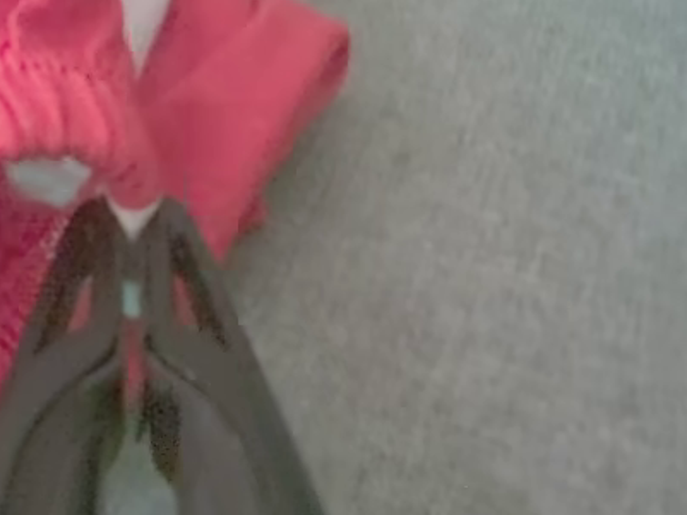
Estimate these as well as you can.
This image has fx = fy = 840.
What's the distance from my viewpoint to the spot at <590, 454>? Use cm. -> It's about 12.1 cm away.
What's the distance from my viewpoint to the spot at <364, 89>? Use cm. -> It's about 16.4 cm away.
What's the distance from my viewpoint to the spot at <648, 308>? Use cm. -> It's about 13.6 cm away.
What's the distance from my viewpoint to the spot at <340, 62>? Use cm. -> It's about 14.3 cm away.
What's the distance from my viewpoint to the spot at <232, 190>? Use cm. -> It's about 11.8 cm away.
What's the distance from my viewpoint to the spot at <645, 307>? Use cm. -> It's about 13.6 cm away.
